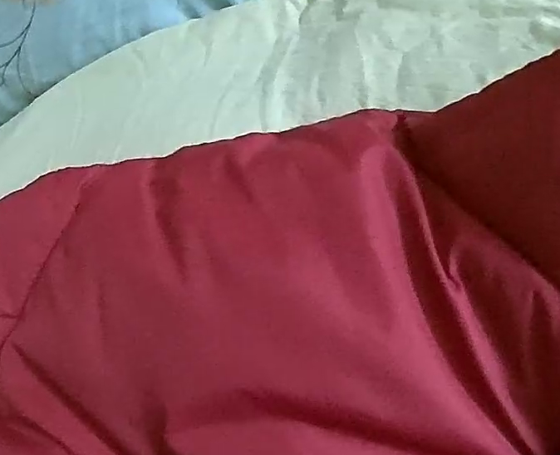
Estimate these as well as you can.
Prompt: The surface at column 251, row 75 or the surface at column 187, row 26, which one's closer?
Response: Pretty sure it's the surface at column 251, row 75.

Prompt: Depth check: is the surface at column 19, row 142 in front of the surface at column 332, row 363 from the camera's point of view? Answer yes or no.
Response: no

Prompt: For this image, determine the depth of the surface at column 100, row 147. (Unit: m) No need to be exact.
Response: Close to 0.37 meters.

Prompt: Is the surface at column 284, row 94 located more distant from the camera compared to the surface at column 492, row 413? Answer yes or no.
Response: yes

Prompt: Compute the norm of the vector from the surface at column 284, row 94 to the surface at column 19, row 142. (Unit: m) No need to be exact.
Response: roughly 0.28 meters

